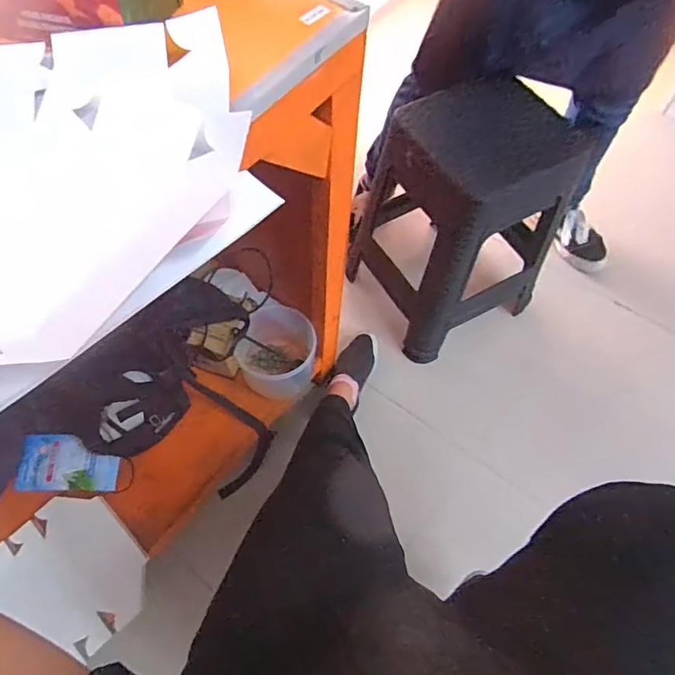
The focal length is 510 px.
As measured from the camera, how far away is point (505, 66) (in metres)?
1.111

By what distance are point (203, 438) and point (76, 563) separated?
1.118ft

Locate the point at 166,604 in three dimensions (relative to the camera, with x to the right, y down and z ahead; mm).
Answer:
(-315, 493, 873)

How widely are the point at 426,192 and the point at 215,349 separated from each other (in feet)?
1.773

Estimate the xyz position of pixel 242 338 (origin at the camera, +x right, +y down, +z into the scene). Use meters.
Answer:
(-0.197, 0.004, 1.012)

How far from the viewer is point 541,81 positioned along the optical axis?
113.7cm

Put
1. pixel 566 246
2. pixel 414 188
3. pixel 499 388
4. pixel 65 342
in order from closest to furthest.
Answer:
pixel 65 342, pixel 414 188, pixel 499 388, pixel 566 246

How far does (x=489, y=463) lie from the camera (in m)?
1.289

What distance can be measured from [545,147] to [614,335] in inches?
25.07

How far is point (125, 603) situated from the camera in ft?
2.819

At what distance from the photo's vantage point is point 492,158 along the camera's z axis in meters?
1.221

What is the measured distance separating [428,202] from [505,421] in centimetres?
55.2

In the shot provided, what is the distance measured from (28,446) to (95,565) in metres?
0.288

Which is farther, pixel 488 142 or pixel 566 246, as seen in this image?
pixel 566 246

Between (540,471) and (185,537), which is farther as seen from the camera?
(540,471)

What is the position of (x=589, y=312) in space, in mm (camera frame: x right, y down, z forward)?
(681, -62, 1487)

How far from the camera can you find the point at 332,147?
25.76 inches

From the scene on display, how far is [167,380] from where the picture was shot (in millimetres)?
1055

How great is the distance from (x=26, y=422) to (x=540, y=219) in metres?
1.240

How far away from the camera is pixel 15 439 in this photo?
97.6 cm

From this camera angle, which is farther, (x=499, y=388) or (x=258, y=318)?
(x=499, y=388)

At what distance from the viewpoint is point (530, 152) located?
1.195 m

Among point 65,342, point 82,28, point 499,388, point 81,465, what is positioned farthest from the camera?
point 499,388
